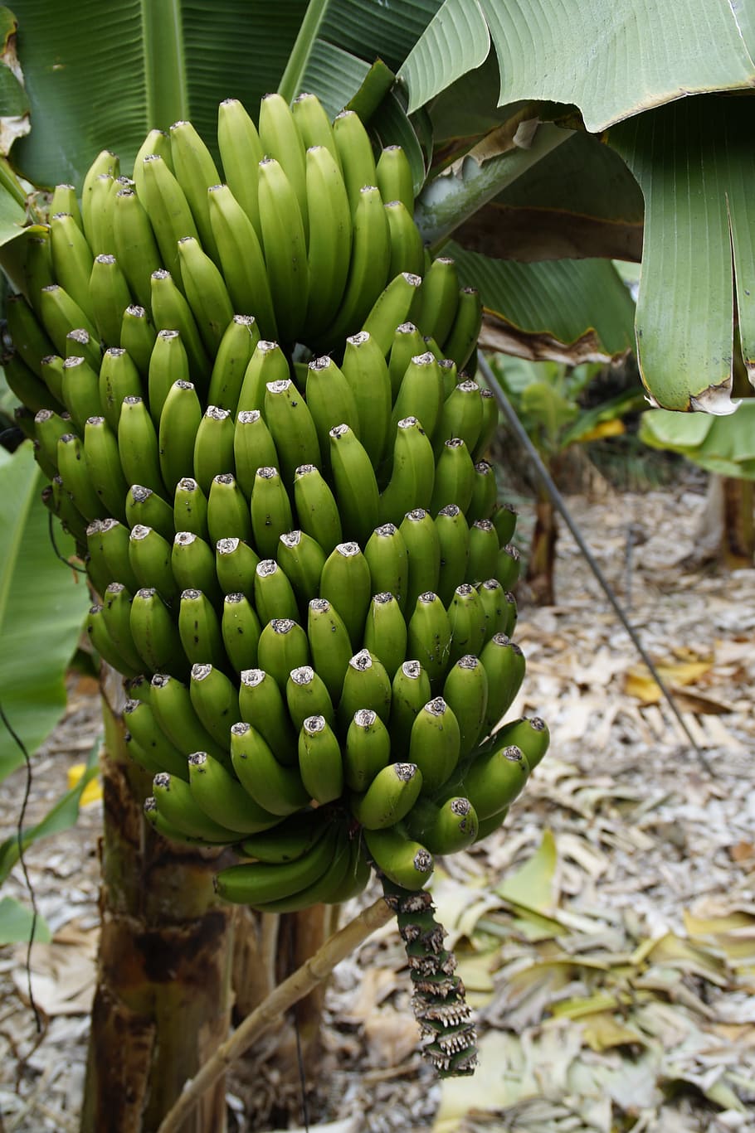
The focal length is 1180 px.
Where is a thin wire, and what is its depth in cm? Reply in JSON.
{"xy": [582, 546], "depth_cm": 247.9}
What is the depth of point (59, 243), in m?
1.69
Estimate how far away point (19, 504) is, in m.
2.61
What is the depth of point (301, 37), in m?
1.87
